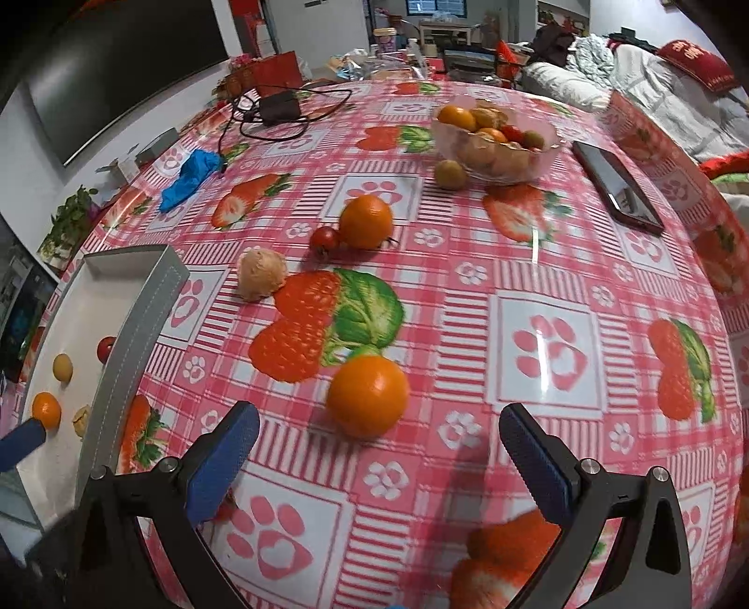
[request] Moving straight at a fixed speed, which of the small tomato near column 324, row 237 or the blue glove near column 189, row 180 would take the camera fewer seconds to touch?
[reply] the small tomato
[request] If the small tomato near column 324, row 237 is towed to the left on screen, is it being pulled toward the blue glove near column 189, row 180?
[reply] yes
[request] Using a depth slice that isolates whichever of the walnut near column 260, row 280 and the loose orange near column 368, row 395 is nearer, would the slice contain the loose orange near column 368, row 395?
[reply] yes
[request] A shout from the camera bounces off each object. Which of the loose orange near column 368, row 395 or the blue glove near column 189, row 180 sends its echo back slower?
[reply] the blue glove
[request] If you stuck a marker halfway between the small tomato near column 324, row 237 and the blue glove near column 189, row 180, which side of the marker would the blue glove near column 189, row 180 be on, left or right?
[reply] left
